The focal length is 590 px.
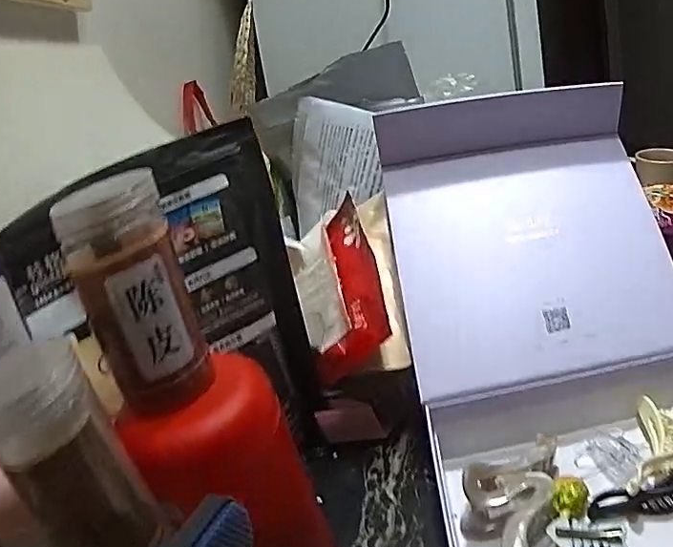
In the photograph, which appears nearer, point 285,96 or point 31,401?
point 31,401

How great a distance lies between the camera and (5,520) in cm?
26.6

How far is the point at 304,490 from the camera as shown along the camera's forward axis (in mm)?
344

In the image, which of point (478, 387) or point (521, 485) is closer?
point (521, 485)

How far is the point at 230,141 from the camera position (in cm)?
39.9

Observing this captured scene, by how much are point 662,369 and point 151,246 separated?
1.198 ft

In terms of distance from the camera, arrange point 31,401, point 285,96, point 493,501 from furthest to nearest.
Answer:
point 285,96
point 493,501
point 31,401

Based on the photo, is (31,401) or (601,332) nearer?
(31,401)

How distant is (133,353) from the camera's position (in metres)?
0.287

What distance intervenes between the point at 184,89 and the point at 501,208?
1.942 ft

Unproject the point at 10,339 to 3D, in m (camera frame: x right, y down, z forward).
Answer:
(-0.183, 0.030, 0.286)

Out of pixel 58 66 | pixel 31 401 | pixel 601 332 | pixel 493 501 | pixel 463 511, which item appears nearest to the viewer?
pixel 31 401

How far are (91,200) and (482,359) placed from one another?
0.945 ft

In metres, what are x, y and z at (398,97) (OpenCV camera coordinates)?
(0.061, -0.191, 0.618)

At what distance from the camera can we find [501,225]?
0.465 meters

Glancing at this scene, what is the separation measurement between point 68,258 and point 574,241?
369mm

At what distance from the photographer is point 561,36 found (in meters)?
3.457

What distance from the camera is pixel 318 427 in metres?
0.471

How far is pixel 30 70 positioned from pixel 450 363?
0.465 m

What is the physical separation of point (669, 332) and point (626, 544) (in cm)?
17.2

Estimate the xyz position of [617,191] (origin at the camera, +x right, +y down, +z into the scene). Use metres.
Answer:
(0.238, -0.075, 0.461)

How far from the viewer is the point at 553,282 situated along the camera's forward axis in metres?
0.431

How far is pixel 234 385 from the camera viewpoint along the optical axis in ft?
1.042
